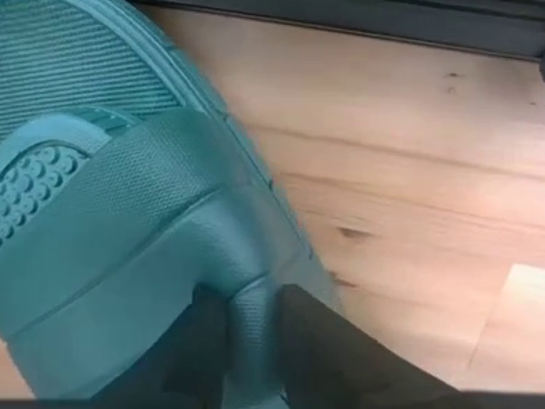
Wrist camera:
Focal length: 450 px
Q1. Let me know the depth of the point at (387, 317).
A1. 0.169m

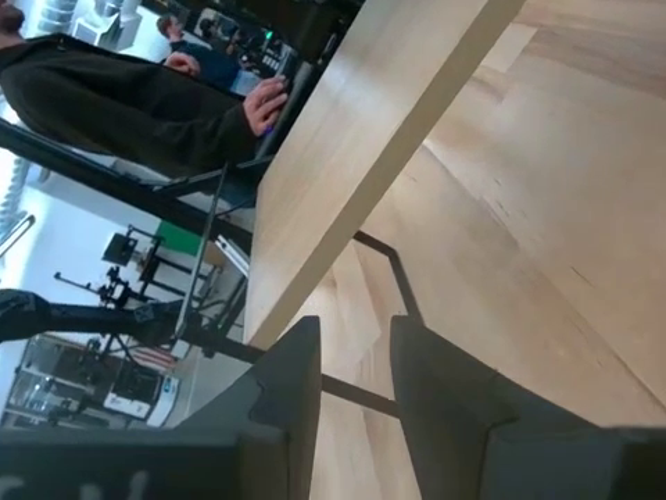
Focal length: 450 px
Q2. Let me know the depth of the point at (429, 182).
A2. 0.455m

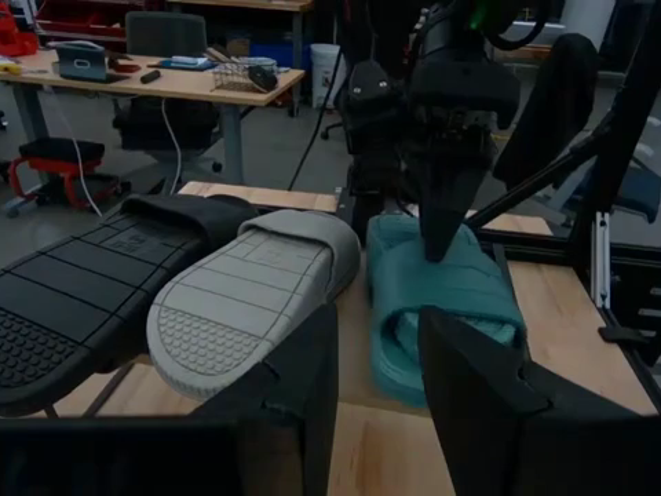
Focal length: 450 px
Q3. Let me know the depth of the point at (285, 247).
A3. 0.385m

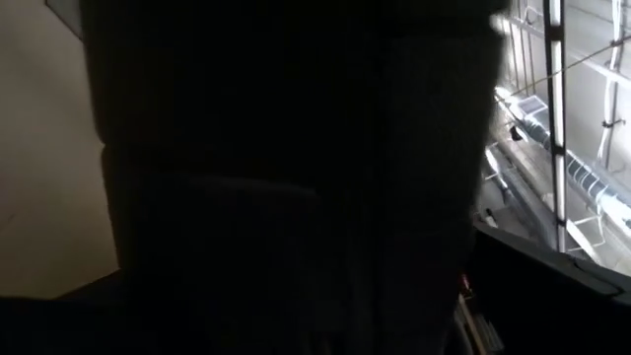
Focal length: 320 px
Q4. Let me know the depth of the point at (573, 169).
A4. 3.465m

